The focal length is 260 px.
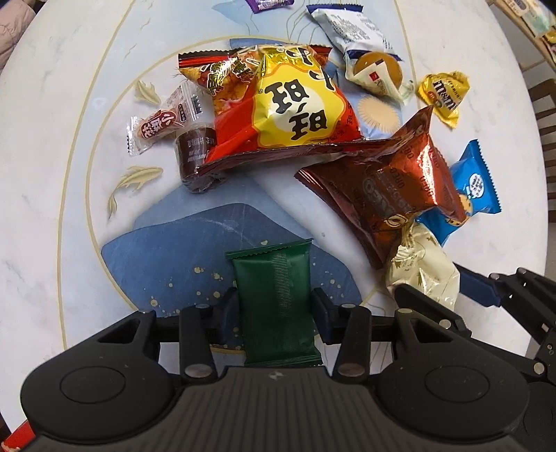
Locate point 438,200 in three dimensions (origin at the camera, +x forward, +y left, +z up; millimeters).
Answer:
(127, -93, 18)

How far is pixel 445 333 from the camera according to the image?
0.070 metres

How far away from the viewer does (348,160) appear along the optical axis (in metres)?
0.153

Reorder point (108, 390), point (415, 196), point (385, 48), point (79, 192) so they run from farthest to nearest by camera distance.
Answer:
point (385, 48) > point (79, 192) > point (415, 196) > point (108, 390)

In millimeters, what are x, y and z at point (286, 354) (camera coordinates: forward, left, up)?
(155, -7, -79)

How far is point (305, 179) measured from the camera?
17.6 cm

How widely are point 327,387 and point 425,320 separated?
0.170ft

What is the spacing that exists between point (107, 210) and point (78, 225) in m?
0.029

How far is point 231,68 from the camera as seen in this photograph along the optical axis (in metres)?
0.125

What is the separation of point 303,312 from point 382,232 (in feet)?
0.224

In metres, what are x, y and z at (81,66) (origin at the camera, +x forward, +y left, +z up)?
(0.151, 0.176, 0.151)

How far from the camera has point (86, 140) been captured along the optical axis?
0.507 ft

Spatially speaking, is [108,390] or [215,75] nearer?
[108,390]

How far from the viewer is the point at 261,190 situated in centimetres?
17.5

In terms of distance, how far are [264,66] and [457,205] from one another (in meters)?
0.145

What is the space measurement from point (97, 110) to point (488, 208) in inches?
13.04

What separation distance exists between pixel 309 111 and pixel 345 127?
2.5 centimetres

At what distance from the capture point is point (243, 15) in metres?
0.173

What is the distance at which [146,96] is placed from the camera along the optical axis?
0.532 ft

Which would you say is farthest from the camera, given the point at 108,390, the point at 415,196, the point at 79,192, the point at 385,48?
the point at 385,48

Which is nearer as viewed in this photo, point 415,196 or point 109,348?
point 109,348

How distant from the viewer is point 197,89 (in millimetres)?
137

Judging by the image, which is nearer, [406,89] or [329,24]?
[329,24]
